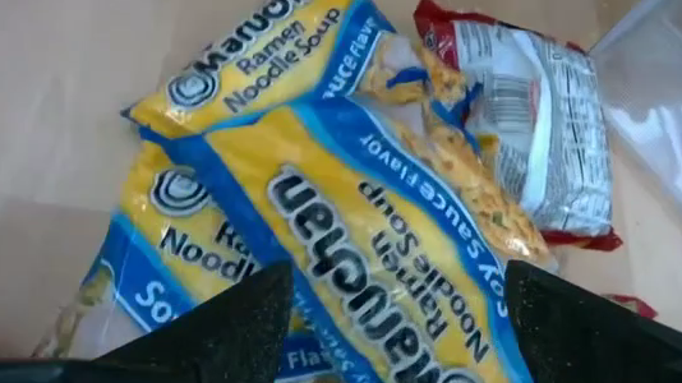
- closest to lens, pixel x=22, y=170 or pixel x=552, y=287: Pixel x=552, y=287
- closest to lens, the blue-and-yellow packet at x=381, y=262 or pixel x=13, y=70: The blue-and-yellow packet at x=381, y=262
- closest to lens, pixel x=35, y=310 or pixel x=192, y=252: Pixel x=192, y=252
- pixel x=13, y=323 z distance from camera: 17.6 cm
- distance camera to pixel x=373, y=36: 19.6 cm
- Euclidean pixel x=13, y=323–the blue-and-yellow packet at x=381, y=262: 16.0 cm
- dist pixel x=552, y=287 to pixel x=13, y=70: 25.6 cm
